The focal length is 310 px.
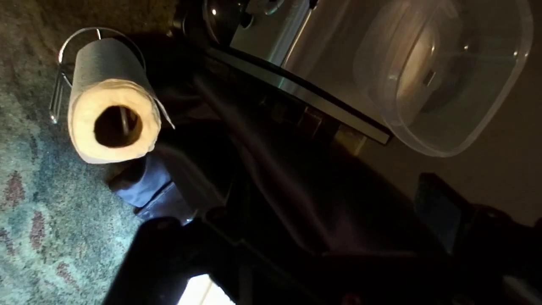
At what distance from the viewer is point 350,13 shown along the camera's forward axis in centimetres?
30.1

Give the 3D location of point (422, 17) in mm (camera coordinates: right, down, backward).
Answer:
(114, -105, -238)

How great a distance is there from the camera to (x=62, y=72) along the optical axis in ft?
1.597

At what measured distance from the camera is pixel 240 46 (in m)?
0.362

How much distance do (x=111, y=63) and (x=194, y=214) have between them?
0.286 m

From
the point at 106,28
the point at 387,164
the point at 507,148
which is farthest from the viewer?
the point at 106,28

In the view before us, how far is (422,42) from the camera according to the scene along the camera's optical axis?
0.352 meters

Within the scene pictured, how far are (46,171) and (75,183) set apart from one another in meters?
0.050

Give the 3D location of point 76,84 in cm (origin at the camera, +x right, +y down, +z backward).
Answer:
(-19.8, -7.0, -31.3)

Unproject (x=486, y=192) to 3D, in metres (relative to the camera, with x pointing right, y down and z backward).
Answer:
(0.245, 0.044, -0.357)

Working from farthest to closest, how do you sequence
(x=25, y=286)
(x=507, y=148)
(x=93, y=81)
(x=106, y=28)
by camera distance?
(x=25, y=286) > (x=106, y=28) > (x=507, y=148) > (x=93, y=81)

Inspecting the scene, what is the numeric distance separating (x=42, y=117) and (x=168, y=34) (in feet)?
0.803

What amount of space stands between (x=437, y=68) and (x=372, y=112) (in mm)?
94

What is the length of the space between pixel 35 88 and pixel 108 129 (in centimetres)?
29.1

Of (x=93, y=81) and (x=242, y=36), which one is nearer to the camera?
(x=93, y=81)

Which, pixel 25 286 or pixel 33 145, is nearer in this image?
pixel 33 145

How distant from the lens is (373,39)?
0.285 m

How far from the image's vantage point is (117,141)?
0.299 metres

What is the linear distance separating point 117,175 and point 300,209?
1.299 feet

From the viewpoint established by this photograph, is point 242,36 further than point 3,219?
No

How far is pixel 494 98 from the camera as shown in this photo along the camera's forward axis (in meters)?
0.312

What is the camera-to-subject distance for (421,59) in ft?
1.193

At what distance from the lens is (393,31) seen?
10.07 inches
